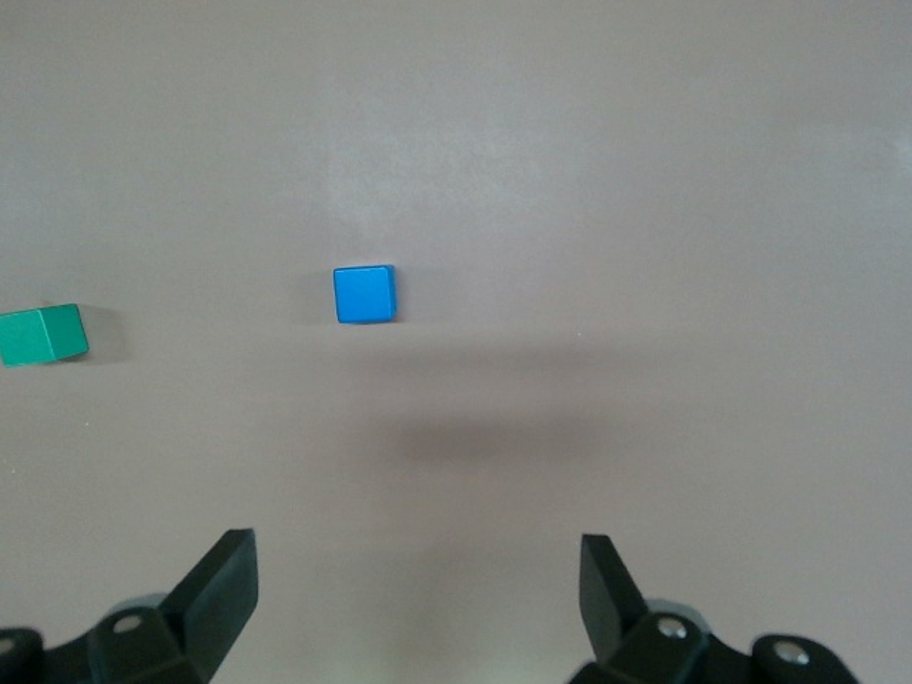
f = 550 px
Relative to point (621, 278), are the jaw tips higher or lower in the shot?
The jaw tips are lower in the shot.
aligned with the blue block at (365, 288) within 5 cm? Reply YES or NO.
NO.
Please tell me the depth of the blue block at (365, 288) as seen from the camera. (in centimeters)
The blue block at (365, 288) sits about 49.8 cm away.
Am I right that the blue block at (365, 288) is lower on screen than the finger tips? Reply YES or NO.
NO.
